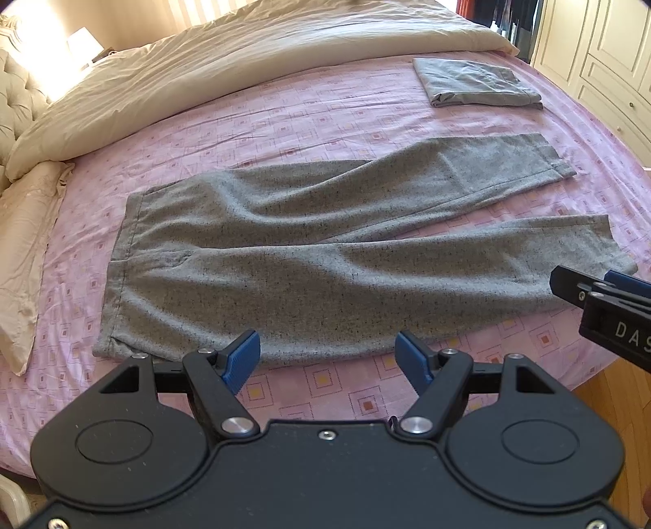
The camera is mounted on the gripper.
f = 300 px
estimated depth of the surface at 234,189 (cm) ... 44.3
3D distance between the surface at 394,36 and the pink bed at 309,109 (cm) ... 39.6
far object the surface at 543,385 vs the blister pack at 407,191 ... No blister pack in view.
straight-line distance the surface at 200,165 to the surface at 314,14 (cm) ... 80.4
